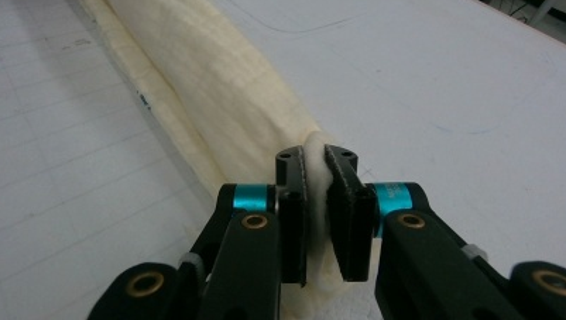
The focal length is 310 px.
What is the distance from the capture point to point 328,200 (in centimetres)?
9.0

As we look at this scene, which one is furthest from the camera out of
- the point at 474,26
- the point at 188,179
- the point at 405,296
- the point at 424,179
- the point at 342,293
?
the point at 474,26

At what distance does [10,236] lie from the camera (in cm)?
10.9

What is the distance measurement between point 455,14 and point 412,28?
0.07m

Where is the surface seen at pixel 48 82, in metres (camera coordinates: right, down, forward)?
(-0.122, -0.040, 0.158)

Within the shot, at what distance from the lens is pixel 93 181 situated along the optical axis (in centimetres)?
12.7

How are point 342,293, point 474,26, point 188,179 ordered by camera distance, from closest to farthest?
point 342,293 < point 188,179 < point 474,26

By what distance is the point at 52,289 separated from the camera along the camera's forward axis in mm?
101

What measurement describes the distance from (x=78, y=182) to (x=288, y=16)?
186 millimetres

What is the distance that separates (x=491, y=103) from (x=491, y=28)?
0.389 ft

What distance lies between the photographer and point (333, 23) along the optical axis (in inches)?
9.41

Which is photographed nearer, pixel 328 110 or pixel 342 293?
pixel 342 293

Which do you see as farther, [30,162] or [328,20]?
[328,20]

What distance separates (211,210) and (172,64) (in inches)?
3.15

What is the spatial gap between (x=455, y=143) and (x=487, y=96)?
2.47 inches

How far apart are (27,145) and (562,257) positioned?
24.2cm

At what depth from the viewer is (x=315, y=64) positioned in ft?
0.66

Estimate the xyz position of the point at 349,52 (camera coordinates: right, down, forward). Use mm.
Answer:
(46, -75, 215)

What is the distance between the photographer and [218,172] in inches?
4.80

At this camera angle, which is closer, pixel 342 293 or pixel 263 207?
pixel 263 207

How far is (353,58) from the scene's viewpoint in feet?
0.69

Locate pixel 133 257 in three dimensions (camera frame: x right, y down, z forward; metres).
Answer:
(-0.054, 0.035, 0.111)

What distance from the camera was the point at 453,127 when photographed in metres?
0.18
